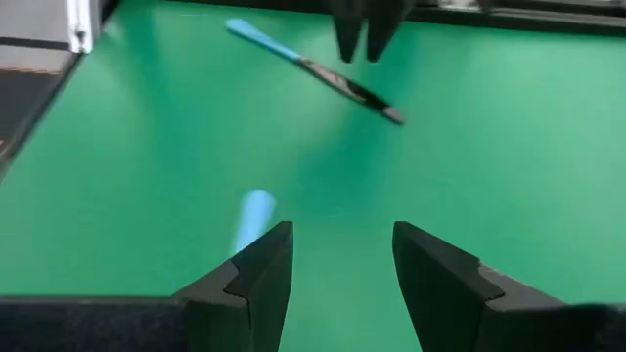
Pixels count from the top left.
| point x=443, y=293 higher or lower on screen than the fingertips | lower |
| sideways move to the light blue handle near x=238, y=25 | 9.6 cm left |
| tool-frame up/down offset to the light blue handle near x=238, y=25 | 9.0 cm up |
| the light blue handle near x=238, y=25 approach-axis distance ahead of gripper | 29.2 cm |
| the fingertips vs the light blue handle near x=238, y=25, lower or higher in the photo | lower |
